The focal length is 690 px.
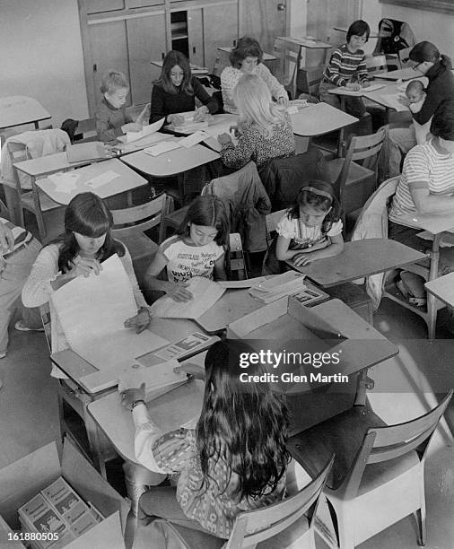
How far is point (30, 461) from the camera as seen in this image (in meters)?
2.17

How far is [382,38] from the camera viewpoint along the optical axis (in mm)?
7004

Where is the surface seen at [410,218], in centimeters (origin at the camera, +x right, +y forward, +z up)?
(82, 311, 25)

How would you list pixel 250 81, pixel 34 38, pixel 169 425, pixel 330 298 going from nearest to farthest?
pixel 169 425
pixel 330 298
pixel 250 81
pixel 34 38

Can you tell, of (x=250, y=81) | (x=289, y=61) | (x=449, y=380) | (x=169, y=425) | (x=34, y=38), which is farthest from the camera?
(x=289, y=61)

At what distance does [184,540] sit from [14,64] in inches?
200

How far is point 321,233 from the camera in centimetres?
304

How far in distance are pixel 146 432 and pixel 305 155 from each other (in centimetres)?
205

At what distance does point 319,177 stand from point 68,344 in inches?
68.8

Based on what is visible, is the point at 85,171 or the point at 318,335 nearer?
the point at 318,335

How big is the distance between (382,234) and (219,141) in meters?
1.22

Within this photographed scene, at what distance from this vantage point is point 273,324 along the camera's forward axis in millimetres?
2441

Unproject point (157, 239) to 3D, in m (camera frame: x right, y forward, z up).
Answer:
(-0.42, 4.15, 0.21)

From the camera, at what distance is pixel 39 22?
5977 millimetres

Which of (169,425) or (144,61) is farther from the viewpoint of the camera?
(144,61)

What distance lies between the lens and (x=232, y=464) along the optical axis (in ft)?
5.73

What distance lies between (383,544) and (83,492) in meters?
1.01

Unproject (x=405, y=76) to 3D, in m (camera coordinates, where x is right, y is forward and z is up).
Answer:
(1.41, 5.49, 1.56)

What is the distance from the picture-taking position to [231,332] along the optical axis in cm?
237

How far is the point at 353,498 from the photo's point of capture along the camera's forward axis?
2057mm

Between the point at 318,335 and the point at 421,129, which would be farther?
the point at 421,129

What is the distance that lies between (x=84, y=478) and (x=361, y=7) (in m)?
6.99

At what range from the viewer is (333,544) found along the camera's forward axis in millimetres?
2197
